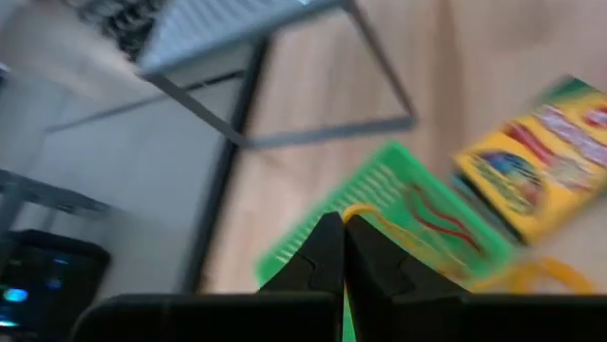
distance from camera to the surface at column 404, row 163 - 25 centimetres
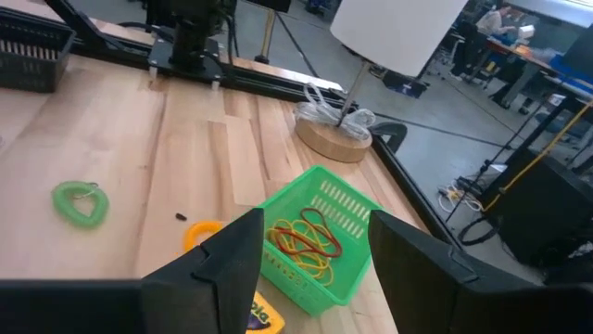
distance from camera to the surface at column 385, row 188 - 50 centimetres
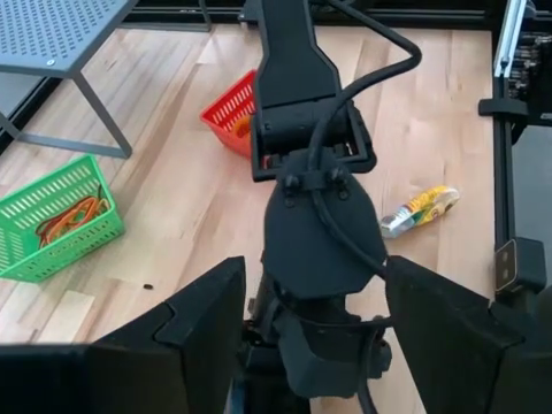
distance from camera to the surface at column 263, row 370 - 27 centimetres
